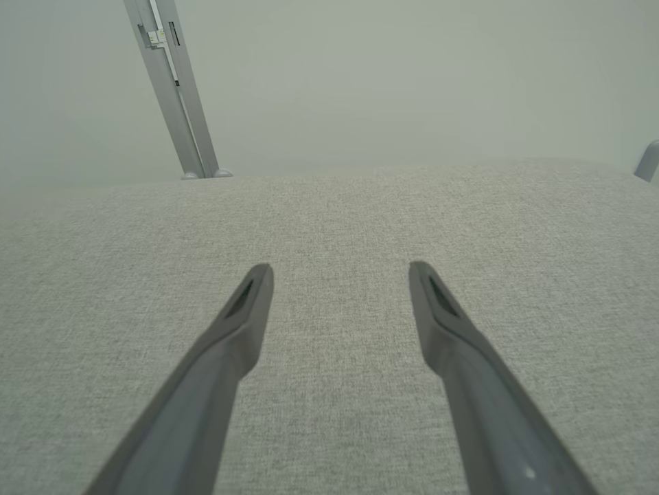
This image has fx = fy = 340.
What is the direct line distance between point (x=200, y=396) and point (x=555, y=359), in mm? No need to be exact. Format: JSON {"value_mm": 173}
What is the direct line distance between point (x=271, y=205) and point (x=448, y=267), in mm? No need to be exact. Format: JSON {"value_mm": 159}
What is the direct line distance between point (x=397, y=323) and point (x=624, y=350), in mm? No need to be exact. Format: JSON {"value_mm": 115}
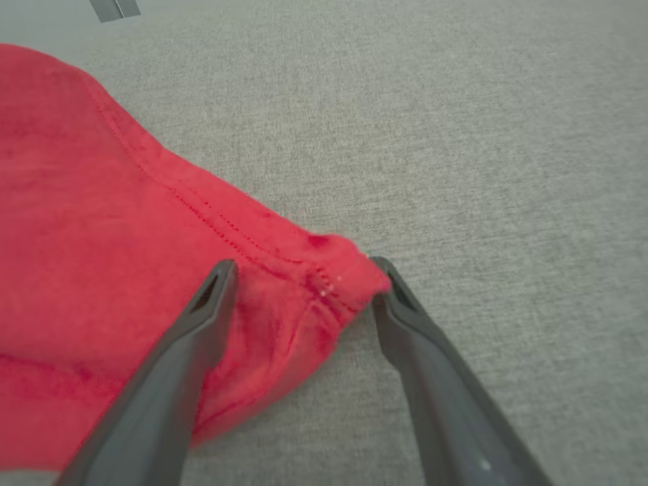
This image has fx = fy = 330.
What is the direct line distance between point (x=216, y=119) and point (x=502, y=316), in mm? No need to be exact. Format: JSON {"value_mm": 139}
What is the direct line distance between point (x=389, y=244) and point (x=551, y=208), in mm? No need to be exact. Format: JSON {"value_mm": 57}
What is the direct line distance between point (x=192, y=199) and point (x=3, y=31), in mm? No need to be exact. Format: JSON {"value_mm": 723}
